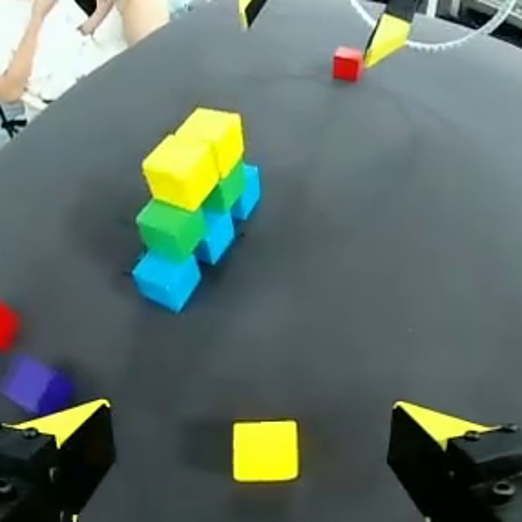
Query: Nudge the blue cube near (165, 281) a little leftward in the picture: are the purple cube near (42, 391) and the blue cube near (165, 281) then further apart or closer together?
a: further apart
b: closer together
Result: b
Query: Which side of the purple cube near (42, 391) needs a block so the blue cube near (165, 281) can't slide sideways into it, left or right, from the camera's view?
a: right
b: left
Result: a
